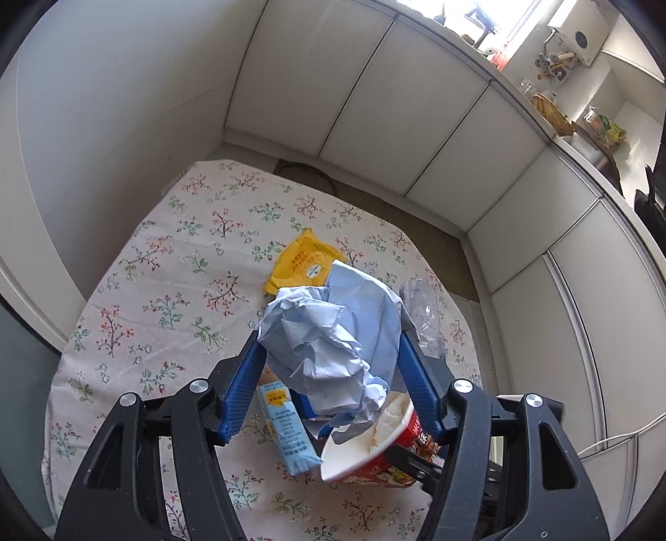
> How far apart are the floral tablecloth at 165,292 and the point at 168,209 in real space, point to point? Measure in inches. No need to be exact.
Straight line: 6 inches.
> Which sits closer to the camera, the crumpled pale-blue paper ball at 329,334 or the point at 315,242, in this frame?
It looks like the crumpled pale-blue paper ball at 329,334 is nearer.
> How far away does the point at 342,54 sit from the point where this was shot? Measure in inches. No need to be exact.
About 24 inches.
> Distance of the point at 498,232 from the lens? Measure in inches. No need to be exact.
It's 38 inches away.
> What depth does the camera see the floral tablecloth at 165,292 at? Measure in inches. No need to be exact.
About 10 inches.
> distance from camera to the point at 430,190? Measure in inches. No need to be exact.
Estimated at 40 inches.
